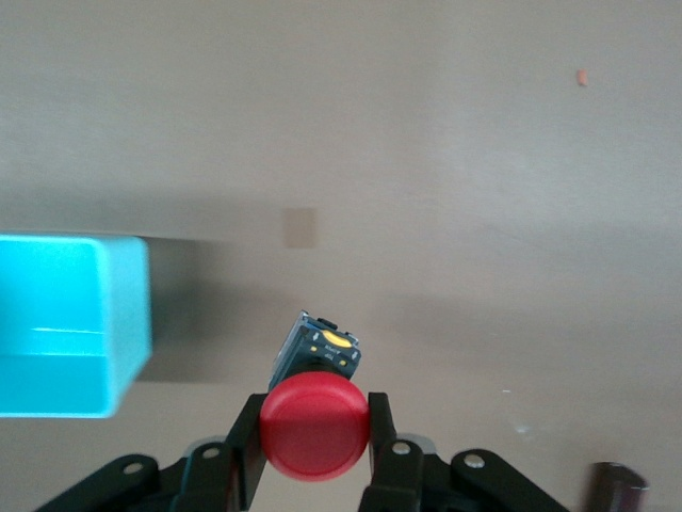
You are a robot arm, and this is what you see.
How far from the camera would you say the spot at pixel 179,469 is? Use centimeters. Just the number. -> 11.6
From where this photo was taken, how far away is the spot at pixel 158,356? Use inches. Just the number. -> 12.1
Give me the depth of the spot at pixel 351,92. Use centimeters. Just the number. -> 28.3
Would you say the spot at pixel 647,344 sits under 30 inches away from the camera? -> yes
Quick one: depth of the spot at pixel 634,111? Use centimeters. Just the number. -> 29.6
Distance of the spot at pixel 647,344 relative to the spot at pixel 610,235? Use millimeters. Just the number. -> 98
